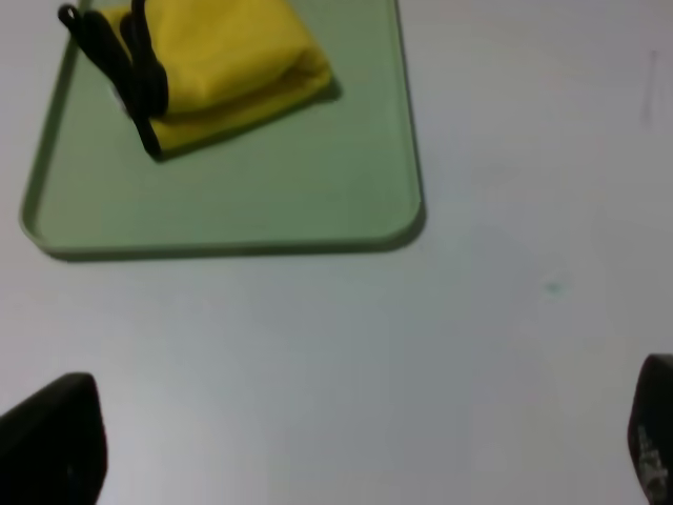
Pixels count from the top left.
the tray near [264, 201] z-depth: 44.5 centimeters
point [647, 181] depth (from camera): 45.4 centimeters
depth margin point [308, 153] over point [547, 445]: 11.2 centimeters
point [496, 399] depth from viewpoint: 37.1 centimeters
distance point [389, 157] to the tray near [264, 201]: 9.7 centimeters
